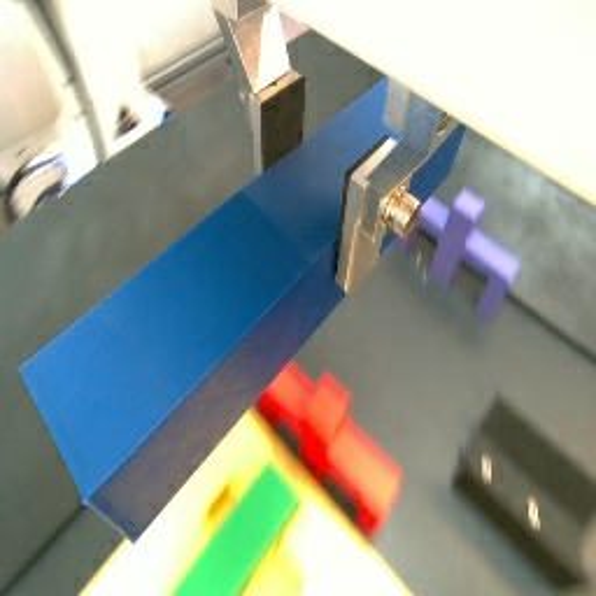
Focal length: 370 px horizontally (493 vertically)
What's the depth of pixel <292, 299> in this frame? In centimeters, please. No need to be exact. approximately 13 cm
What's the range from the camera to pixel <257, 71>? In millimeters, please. approximately 144 mm
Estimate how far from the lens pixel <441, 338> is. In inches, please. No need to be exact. approximately 19 in
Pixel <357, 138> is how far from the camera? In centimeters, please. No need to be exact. approximately 17 cm
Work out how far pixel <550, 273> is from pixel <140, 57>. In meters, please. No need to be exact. approximately 0.80 m
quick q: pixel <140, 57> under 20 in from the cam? no
